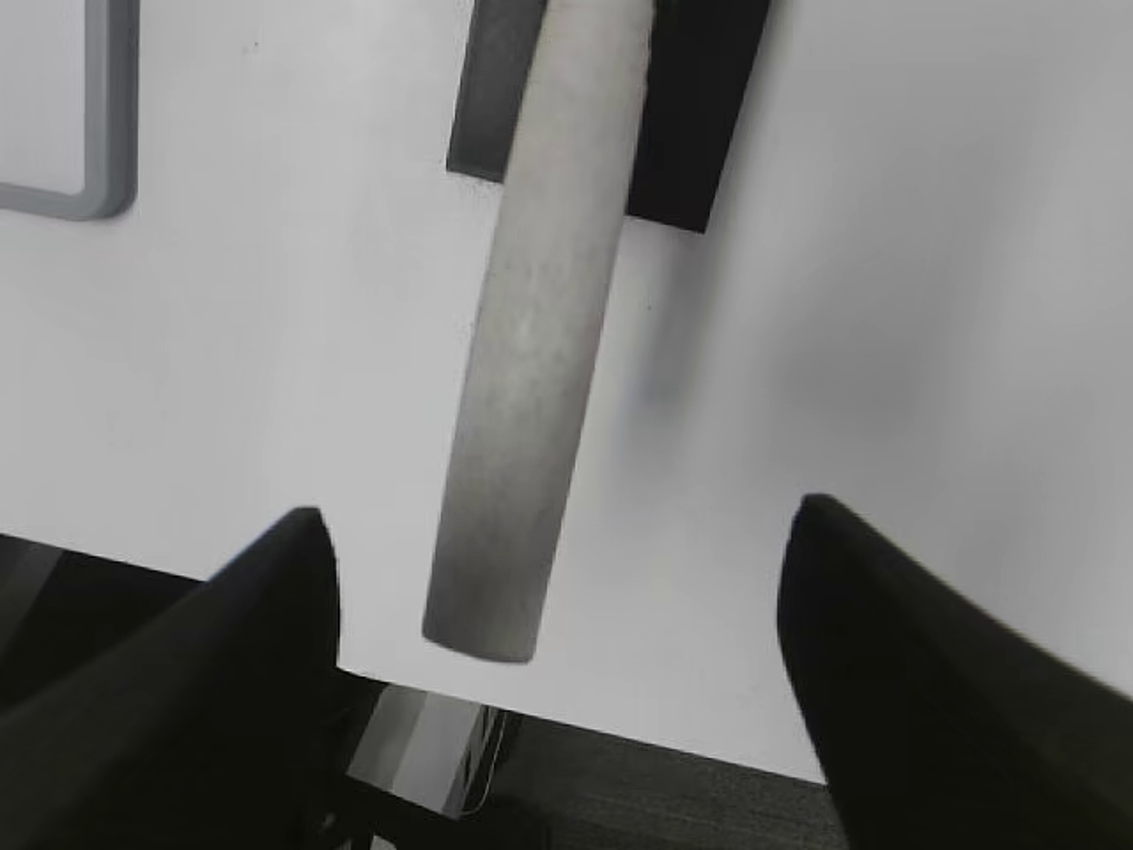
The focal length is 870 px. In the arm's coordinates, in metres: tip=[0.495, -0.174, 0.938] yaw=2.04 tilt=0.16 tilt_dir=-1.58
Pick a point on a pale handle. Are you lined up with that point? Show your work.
Pale handle: pixel (533, 339)
Where the gripper would land: (575, 518)
Error right in the picture ≈ -0.007 m
Error up in the picture ≈ 0.029 m
Picture right, in the arm's axes = (cos(yaw), sin(yaw)) = (cos(2.04), sin(2.04)) = (-0.452, 0.892)
Picture up, in the arm's axes = (-sin(yaw), cos(yaw)) = (-0.892, -0.452)
Move = error right * picture right + error up * picture up = -0.007 * (-0.452, 0.892) + 0.029 * (-0.892, -0.452) = (-0.023, -0.019) m
Goal = tip + move = (0.495, -0.174) + (-0.023, -0.019) = (0.472, -0.193) m
Length of the move = sqrt((-0.023)^2 + (-0.019)^2) = 0.030 m
Lined up (within 0.02 m)? 0.030 >= 0.02, so no
